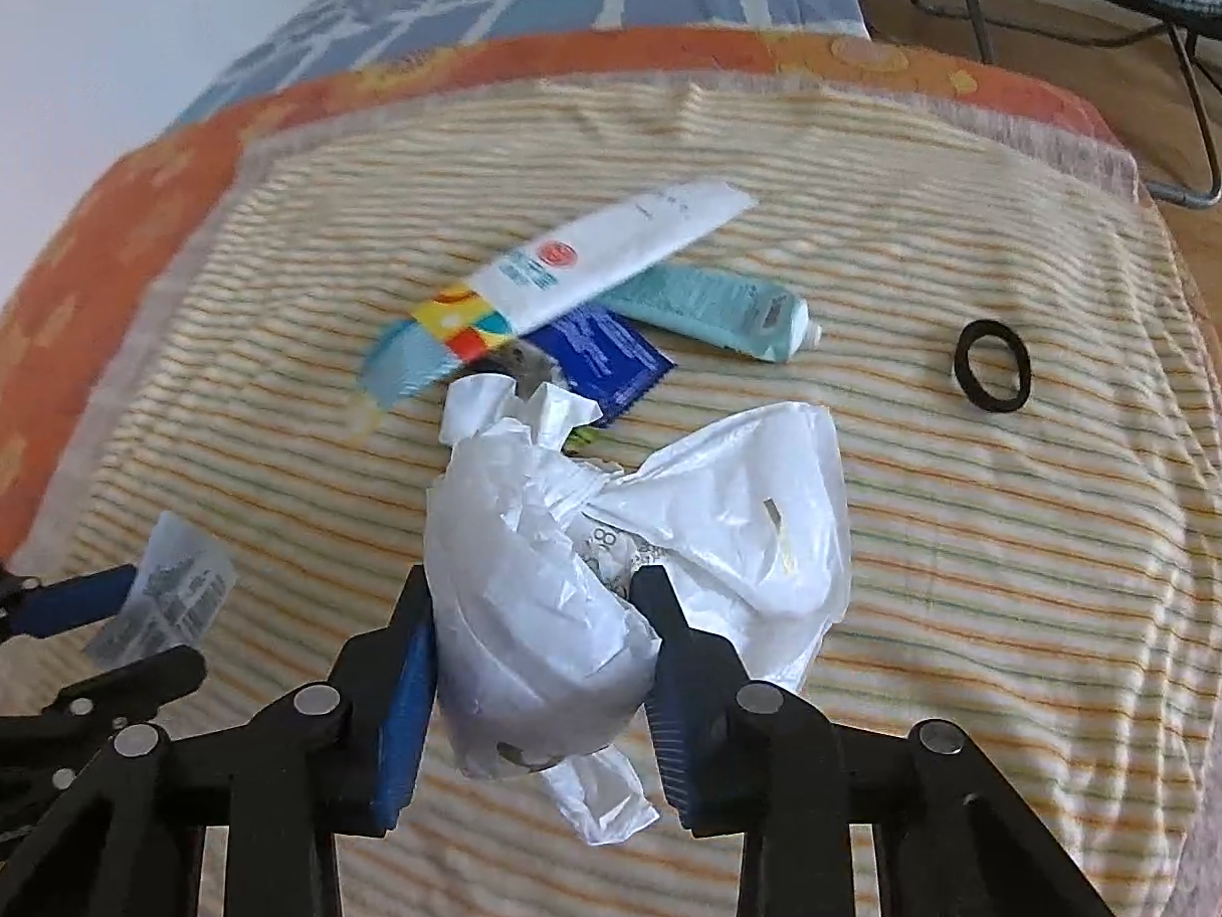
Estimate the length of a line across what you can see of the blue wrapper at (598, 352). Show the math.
True span ≈ 4.0 cm
Edges: (565, 314), (638, 397)
Apparent span = sqrt((638 - 565)^2 + (397 - 314)^2) = 111 px
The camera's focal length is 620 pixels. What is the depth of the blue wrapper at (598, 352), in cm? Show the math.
Distance = focal length * true span / apparent span = 620 * 4.0 / 111 = 22.3 cm
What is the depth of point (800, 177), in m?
0.267
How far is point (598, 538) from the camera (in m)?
0.120
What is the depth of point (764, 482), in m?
0.136
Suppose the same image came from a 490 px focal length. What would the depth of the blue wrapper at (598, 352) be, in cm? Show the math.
Distance = focal length * true span / apparent span = 490 * 4.0 / 111 = 17.7 cm
